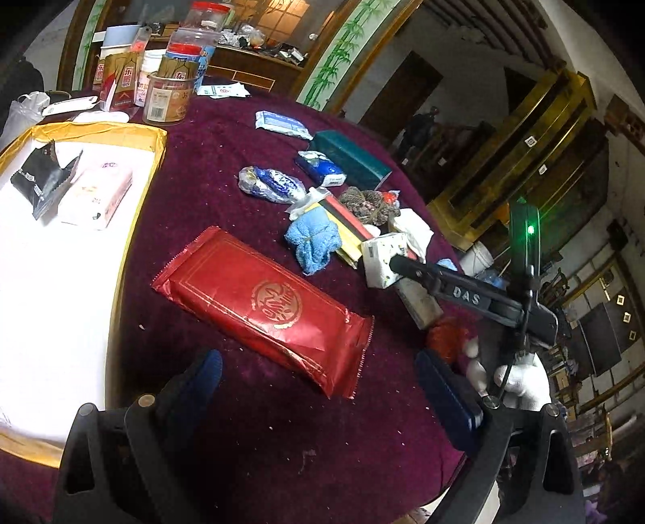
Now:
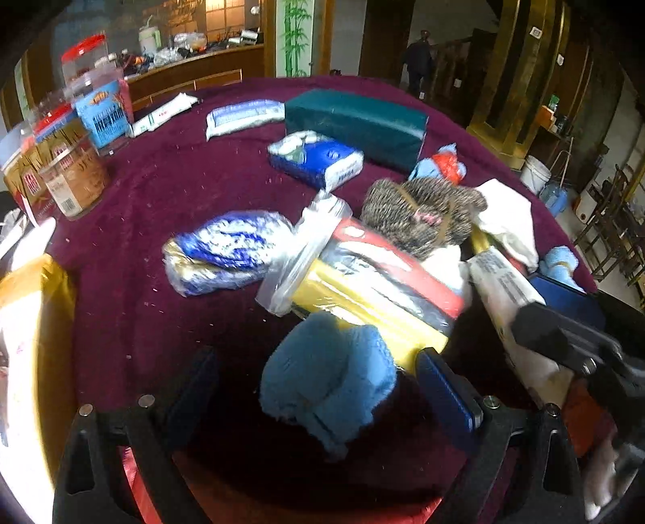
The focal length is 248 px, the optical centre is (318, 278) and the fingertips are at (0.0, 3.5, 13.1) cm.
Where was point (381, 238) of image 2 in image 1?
[345, 208]
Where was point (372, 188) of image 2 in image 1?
[348, 188]
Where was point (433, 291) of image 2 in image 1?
[363, 231]
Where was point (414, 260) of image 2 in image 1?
[358, 221]
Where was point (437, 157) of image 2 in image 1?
[385, 193]
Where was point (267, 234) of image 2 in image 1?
[298, 186]
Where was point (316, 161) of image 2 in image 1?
[322, 169]
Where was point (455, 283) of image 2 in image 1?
[374, 235]
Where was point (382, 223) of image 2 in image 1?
[348, 202]
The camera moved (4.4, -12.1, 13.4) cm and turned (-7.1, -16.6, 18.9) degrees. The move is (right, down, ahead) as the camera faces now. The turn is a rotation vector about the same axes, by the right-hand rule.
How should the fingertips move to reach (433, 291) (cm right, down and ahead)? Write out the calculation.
Same point in image 1: (363, 231)
Lens distortion: small
Without the rotation = (363, 231) rotated by (7.1, 16.6, -18.9) degrees = (419, 166)
Parallax in y = 166 - 291 = -125 px
Pixels from centre = 166 - 278 = -112 px
Depth = (focal length · move down - pixels from centre · move ahead) / parallax = (248 · (-12.1) - (-112) · 13.4) / (-125) = (-3000.8 - (-1500.8)) / (-125) = -1500 / (-125) = 12.0 cm
Right of the camera ≈ 6.0 cm
Down from the camera ≈ 0.7 cm
From the fingertips = (right, down, depth) - fingertips = (6.0, 0.7, 12.0) - (0.0, 3.5, 13.1) = (6.0, -2.8, -1.1) cm
Is that point where the fingertips would close? no
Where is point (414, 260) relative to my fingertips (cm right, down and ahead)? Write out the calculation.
Same point in image 1: (358, 221)
Lens distortion: small
Without the rotation = (358, 221) rotated by (7.1, 16.6, -18.9) degrees = (410, 157)
Parallax in y = 157 - 260 = -103 px
Pixels from centre = 157 - 278 = -121 px
Depth = (focal length · move down - pixels from centre · move ahead) / parallax = (248 · (-12.1) - (-121) · 13.4) / (-103) = (-3000.8 - (-1621.4)) / (-103) = -1379.4 / (-103) = 13.4 cm
Right of the camera ≈ 5.5 cm
Down from the camera ≈ -1.0 cm
From the fingertips = (right, down, depth) - fingertips = (5.5, -1.0, 13.4) - (0.0, 3.5, 13.1) = (5.5, -4.5, 0.3) cm
Is that point where the fingertips would close? no
